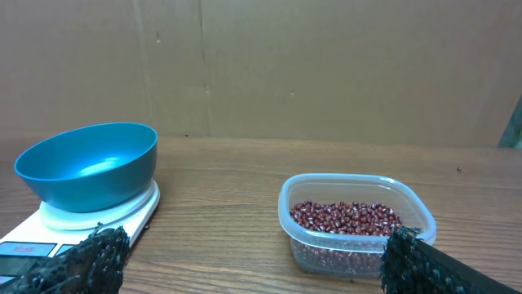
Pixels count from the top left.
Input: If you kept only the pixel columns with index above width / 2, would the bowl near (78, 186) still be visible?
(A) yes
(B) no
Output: (B) no
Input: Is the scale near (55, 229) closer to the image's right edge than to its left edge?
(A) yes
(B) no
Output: (B) no
